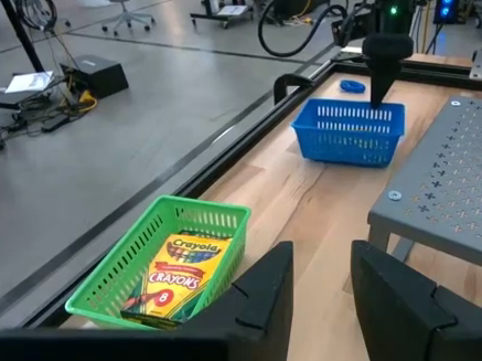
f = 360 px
Right or left: which way to slide the gripper toward the yellow crayon box @ (180, 269)?
Answer:
Left.
Along the approach axis, how far is the yellow crayon box @ (180, 269) ahead of the jaws? No need to be exact.
Answer:
203 millimeters.
Which way, up or down in its own camera frame, should the end effector shift to point directly at the yellow crayon box @ (180, 269)?
Answer:
Down.
